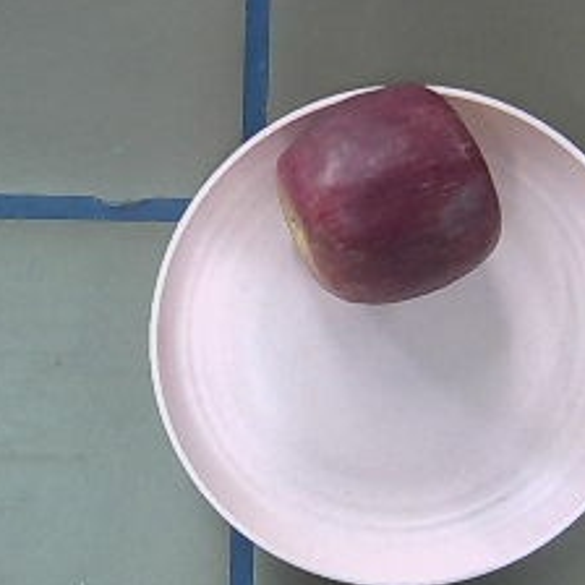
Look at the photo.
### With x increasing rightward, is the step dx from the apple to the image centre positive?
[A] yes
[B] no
B

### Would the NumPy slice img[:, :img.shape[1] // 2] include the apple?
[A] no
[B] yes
A

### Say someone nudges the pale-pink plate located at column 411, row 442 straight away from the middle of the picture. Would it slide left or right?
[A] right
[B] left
A

